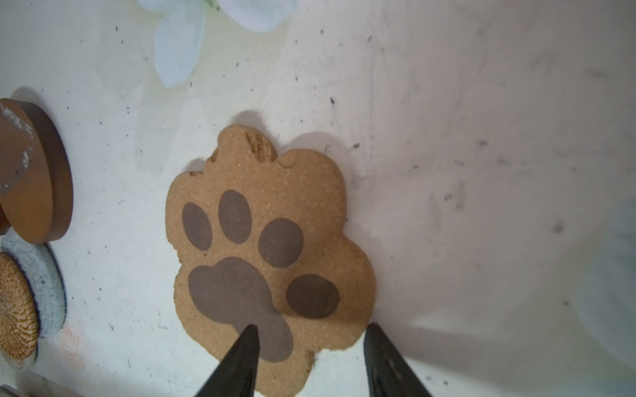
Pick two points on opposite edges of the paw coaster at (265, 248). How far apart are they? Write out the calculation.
True size ≈ 11.5 cm
Edges: (184, 173), (356, 341)
Size in the image = √((356 − 184)² + (341 − 173)²) = 240 px
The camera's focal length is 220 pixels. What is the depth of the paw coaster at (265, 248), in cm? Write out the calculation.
Depth = focal length × true size ÷ size in the image = 220 × 11.5 ÷ 240 = 10.5 cm
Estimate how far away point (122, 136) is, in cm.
14.2
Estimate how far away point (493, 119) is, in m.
0.07
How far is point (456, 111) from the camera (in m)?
0.07
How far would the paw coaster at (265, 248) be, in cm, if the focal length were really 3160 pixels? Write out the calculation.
Depth = focal length × true size ÷ size in the image = 3160 × 11.5 ÷ 240 = 151.4 cm
